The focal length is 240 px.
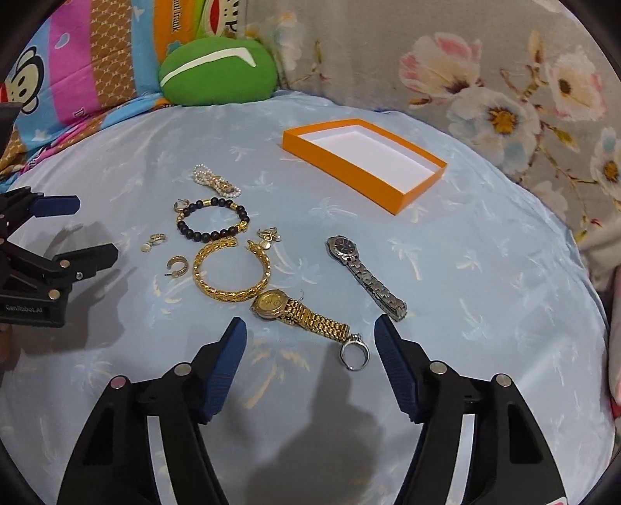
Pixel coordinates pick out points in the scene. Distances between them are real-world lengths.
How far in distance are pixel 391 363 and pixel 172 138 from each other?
0.450m

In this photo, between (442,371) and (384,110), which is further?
(384,110)

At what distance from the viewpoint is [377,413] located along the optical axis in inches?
4.85

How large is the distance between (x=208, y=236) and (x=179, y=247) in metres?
0.028

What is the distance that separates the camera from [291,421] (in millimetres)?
114

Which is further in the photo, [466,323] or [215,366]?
[466,323]

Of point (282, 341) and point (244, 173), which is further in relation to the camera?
point (244, 173)

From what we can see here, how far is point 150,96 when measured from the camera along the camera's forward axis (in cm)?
44.3

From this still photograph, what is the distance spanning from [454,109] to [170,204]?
572 mm

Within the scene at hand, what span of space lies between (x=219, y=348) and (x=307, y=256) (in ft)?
0.414

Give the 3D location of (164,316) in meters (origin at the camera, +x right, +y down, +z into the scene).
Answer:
(-0.101, 0.038, 0.140)

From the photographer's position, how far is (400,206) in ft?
0.866

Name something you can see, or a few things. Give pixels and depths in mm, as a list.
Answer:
- gold watch [299,309]: 155 mm
- orange box [418,189]: 296 mm
- blue bedsheet [485,272]: 235 mm

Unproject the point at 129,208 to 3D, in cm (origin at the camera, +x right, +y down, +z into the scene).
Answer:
(-19.8, -5.7, 20.1)

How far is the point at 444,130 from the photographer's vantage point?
0.446 metres

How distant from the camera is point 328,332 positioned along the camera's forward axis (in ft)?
0.506

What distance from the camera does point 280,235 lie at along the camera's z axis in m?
0.206

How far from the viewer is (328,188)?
28.3 cm
